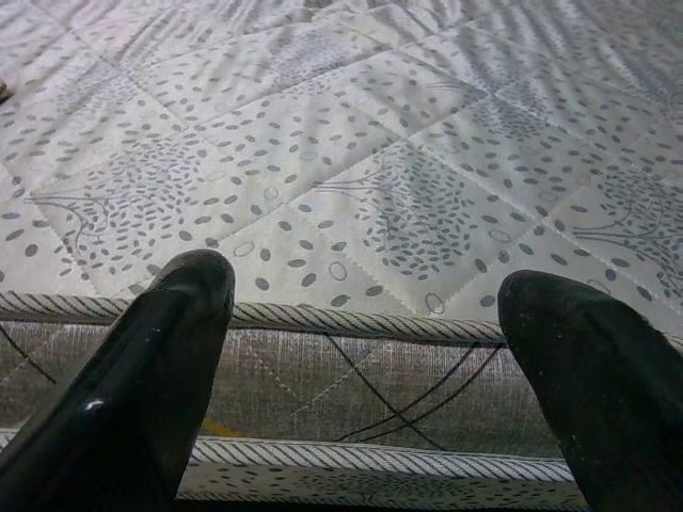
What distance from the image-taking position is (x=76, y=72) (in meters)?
0.322

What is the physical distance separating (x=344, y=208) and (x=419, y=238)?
4.4 cm

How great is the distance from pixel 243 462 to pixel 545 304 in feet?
0.557

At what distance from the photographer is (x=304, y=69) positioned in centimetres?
33.8

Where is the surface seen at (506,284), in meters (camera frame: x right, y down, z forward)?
(0.038, 0.006, 0.101)

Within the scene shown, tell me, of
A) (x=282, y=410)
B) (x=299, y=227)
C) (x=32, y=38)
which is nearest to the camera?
(x=282, y=410)

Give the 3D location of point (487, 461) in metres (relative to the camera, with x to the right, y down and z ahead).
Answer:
(0.068, 0.097, 0.207)

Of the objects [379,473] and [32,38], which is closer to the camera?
[379,473]

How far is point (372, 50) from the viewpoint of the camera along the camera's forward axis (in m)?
0.365

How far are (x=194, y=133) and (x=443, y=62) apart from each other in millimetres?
210

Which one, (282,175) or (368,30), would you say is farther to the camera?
(368,30)

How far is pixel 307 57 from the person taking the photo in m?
0.354

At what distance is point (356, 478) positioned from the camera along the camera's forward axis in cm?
25.7

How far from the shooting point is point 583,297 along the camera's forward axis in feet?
0.246

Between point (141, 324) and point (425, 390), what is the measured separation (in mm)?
148

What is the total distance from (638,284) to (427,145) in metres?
0.141

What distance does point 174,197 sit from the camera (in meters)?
0.237

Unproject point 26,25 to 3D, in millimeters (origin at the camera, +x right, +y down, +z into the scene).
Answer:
(-266, -195, 365)

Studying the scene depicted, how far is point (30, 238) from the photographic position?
21.4cm

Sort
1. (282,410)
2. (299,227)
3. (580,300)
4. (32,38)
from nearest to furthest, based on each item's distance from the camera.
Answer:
(580,300), (282,410), (299,227), (32,38)

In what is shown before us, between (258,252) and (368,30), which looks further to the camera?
(368,30)

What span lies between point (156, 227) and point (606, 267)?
23.0 cm

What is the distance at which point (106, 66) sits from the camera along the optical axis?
329 millimetres
